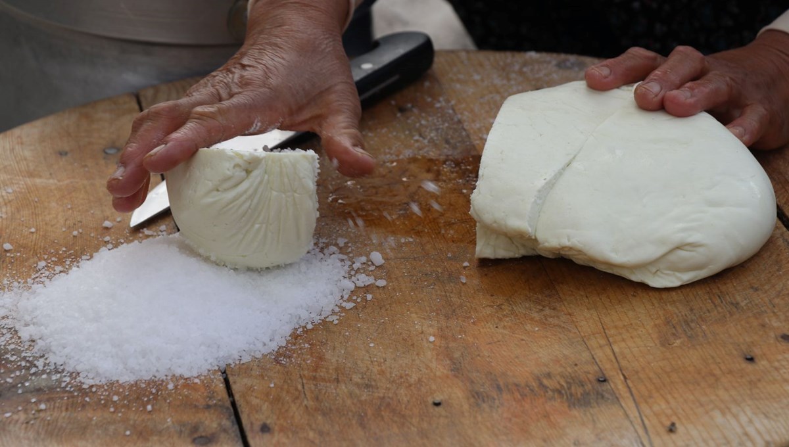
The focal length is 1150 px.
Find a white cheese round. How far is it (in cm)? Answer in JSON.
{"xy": [618, 188], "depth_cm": 68.1}
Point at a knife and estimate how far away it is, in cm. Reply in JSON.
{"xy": [370, 88], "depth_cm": 85.7}
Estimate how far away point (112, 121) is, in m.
0.853
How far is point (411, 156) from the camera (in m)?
0.820
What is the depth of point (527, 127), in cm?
71.8
